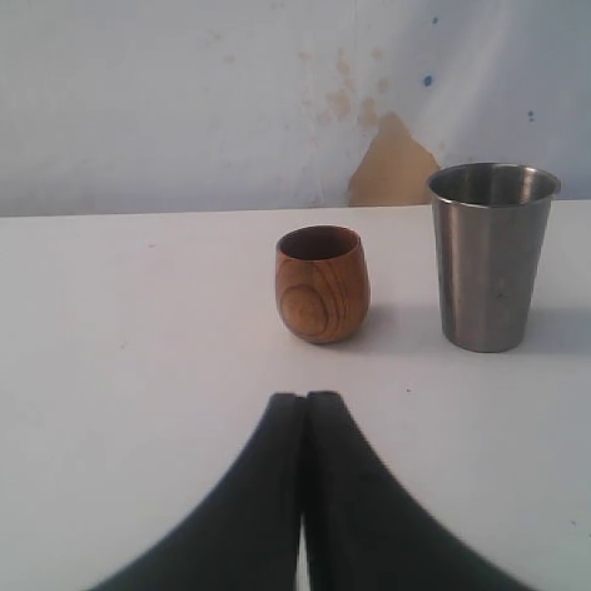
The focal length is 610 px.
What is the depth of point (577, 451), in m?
0.367
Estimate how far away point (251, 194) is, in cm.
80.5
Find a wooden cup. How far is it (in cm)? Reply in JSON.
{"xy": [319, 274], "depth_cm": 44.1}
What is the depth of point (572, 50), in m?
0.685
